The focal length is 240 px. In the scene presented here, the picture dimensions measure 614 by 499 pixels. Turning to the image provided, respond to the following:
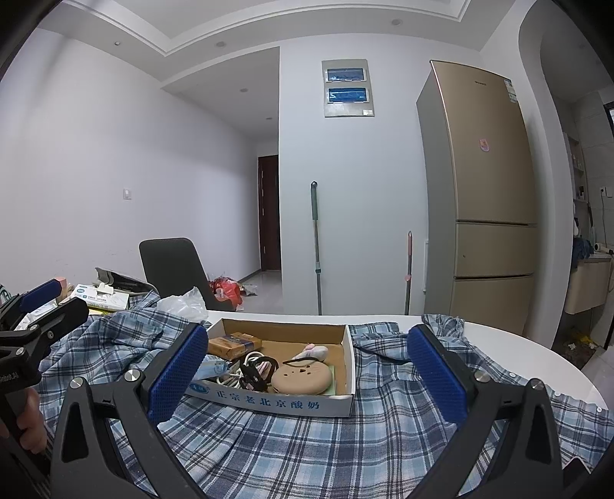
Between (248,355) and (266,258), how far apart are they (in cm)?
417.0

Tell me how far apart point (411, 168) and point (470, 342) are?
4.081ft

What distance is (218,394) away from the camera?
0.241 m

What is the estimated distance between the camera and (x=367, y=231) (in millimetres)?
1423

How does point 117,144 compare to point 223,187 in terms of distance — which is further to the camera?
point 223,187

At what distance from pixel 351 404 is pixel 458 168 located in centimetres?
101.5

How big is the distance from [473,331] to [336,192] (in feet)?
3.918

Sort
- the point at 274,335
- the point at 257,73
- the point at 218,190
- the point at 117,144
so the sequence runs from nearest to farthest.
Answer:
the point at 274,335
the point at 117,144
the point at 257,73
the point at 218,190

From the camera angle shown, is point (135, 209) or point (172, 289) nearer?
point (172, 289)

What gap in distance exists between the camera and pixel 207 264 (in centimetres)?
279.6

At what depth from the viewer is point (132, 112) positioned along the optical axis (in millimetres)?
1335

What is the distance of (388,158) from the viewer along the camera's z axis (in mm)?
1332

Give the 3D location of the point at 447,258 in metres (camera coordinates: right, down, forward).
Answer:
(0.695, 0.010, 1.009)

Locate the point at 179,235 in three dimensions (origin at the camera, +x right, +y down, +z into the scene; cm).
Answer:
(-133.7, -22.2, 224.1)

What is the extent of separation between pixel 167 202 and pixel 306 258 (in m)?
1.578

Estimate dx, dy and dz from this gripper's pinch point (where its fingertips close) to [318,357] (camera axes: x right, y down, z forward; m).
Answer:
(0.018, 0.111, 0.194)

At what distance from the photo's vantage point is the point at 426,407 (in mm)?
221

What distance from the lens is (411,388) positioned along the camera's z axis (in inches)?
10.50

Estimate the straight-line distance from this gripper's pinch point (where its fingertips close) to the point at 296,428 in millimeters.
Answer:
181

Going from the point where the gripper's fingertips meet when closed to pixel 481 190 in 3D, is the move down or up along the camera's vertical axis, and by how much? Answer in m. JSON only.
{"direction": "up", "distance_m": 0.330}

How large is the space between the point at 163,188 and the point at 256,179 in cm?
247.2

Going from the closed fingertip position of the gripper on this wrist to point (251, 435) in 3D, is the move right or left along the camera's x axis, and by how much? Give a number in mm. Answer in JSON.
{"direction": "left", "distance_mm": 60}

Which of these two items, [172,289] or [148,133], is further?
[148,133]

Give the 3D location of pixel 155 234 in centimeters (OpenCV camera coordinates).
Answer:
(-141.2, -20.8, 188.6)

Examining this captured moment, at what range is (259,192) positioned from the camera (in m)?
4.315

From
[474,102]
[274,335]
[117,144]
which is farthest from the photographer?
[117,144]

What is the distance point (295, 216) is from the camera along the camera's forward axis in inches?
59.21
